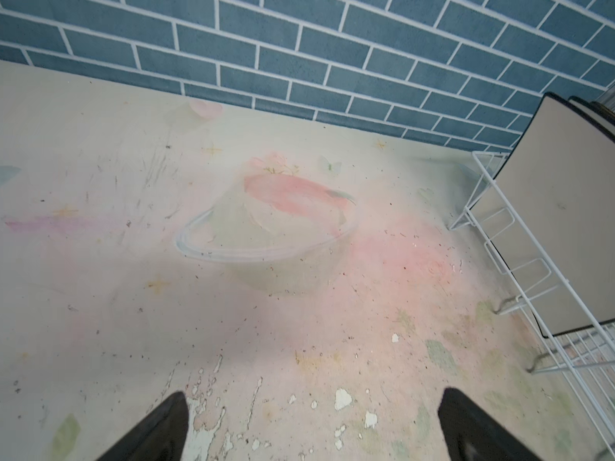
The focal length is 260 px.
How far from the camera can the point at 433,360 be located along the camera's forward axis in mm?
315

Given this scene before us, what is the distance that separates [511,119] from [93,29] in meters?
0.818

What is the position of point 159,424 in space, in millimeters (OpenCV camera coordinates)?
(-44, 54, 73)

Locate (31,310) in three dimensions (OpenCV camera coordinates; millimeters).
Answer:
(-259, 70, 243)

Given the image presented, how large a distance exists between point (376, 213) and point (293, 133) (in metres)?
0.206

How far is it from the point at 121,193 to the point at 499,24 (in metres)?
0.641

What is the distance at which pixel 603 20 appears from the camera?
18.73 inches

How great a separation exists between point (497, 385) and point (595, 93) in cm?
66.8

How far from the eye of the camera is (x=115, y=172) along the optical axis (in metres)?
0.350

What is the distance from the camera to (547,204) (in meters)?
0.329

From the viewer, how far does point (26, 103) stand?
37.6 centimetres

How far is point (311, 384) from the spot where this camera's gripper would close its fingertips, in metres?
0.201

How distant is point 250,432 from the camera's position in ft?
0.757

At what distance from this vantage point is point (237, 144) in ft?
1.434

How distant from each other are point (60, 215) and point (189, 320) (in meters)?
0.188

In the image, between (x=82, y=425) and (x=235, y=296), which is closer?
(x=82, y=425)

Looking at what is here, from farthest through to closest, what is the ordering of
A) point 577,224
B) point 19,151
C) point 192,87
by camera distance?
point 192,87, point 19,151, point 577,224

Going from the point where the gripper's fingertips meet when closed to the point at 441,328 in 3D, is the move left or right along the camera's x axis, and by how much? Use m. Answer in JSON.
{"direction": "right", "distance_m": 0.184}

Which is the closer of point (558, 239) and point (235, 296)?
point (235, 296)

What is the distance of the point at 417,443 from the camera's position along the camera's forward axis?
0.849 feet

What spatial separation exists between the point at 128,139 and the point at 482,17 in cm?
58.7

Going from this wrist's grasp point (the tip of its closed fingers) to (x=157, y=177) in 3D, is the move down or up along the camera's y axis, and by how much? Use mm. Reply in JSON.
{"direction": "up", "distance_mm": 124}

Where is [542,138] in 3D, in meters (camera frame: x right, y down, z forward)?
(0.293, -0.105, 0.325)

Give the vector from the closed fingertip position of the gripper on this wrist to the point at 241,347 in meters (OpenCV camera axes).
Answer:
(-0.072, 0.059, 0.180)

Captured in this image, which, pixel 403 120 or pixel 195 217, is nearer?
pixel 195 217

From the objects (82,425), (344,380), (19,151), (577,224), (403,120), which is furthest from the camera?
(403,120)

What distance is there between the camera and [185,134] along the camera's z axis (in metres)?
0.420
